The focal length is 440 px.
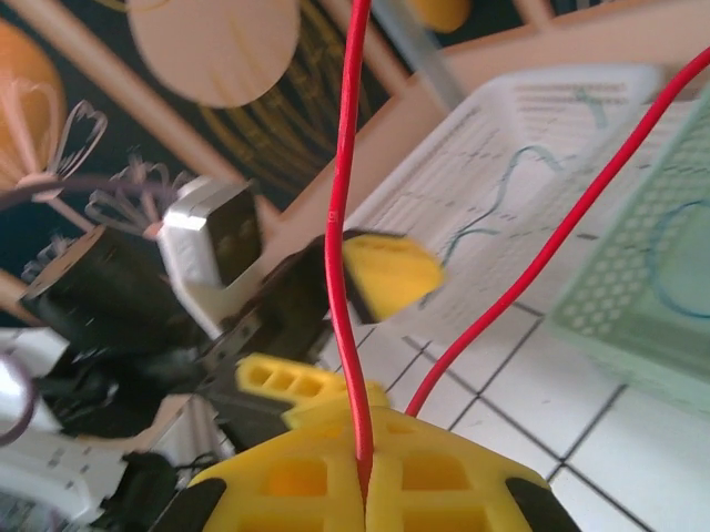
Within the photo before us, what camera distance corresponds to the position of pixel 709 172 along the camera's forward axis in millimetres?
375

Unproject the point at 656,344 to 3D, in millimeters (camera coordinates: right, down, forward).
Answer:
(236, 57, 339)

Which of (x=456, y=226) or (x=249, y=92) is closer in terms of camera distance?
(x=456, y=226)

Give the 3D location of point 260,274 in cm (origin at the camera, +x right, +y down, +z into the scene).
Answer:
(-5.2, 0.2, 24.2)

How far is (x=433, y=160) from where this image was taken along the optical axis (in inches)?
24.82

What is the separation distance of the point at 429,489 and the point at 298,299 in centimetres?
19.2

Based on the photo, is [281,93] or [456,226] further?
[281,93]

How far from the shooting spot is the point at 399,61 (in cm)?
80.4

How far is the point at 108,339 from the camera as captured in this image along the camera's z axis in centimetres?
25.0

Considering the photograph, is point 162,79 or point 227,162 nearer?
point 162,79

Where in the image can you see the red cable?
(335,222)

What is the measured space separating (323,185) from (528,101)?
1.257 ft

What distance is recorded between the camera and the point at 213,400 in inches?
6.78

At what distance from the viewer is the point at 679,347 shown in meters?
0.327

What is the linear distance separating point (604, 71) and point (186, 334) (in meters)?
0.456

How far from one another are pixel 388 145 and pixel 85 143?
0.507 m

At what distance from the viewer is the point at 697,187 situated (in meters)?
0.372

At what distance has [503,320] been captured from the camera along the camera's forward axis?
455 mm
